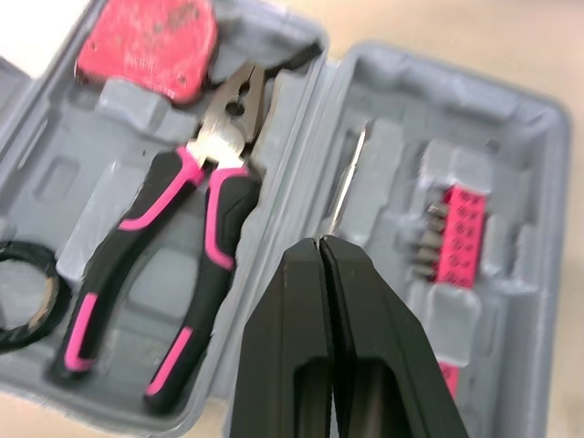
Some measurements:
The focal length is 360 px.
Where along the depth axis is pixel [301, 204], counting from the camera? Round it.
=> ~16 centimetres.
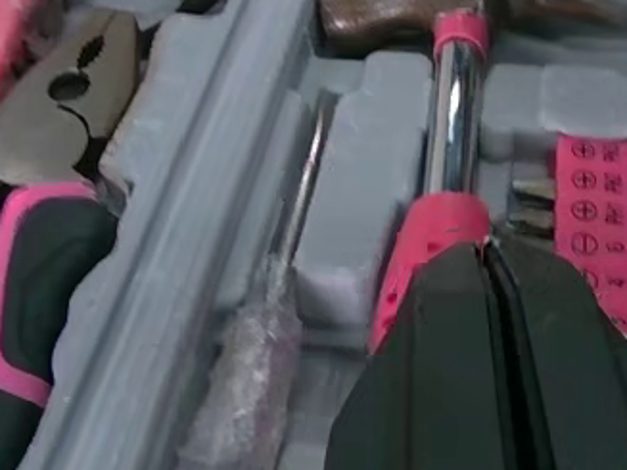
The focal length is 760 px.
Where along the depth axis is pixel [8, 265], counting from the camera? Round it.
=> ~15 centimetres.
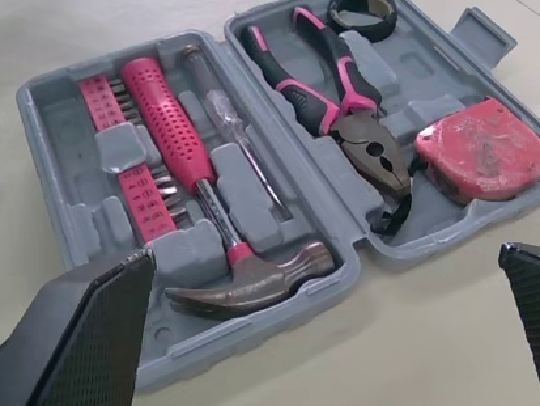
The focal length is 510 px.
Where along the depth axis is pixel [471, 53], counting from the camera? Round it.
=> ~31 centimetres.
